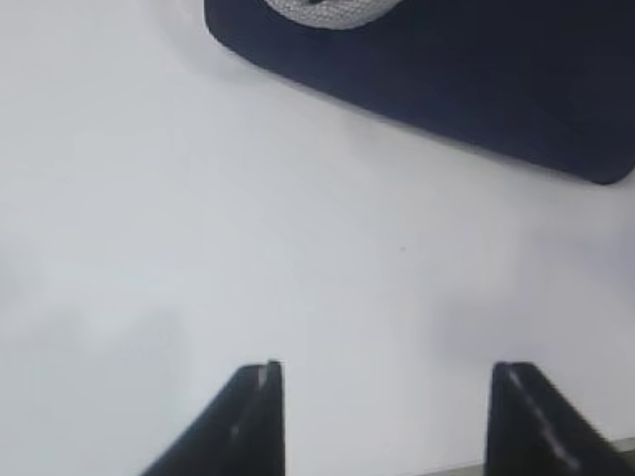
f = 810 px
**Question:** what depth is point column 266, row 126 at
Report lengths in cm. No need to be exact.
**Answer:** Around 37 cm.

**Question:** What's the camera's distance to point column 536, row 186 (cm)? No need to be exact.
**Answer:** 35 cm, roughly.

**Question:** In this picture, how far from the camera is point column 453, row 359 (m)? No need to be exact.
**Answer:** I'd say 0.31 m.

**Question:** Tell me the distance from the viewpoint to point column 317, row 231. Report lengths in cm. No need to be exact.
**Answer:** It's about 34 cm away.

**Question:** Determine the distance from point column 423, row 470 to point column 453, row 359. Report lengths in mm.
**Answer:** ~43 mm

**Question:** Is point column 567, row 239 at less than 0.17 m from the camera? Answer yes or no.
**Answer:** no

